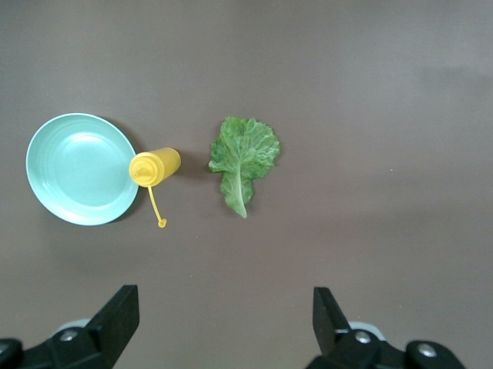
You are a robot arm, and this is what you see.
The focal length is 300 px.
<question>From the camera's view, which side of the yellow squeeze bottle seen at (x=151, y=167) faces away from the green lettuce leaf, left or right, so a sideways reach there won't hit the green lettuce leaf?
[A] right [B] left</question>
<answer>[B] left</answer>
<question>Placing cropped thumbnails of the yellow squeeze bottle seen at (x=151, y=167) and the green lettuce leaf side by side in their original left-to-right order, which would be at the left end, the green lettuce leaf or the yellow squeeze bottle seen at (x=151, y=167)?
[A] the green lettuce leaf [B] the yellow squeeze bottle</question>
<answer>[B] the yellow squeeze bottle</answer>
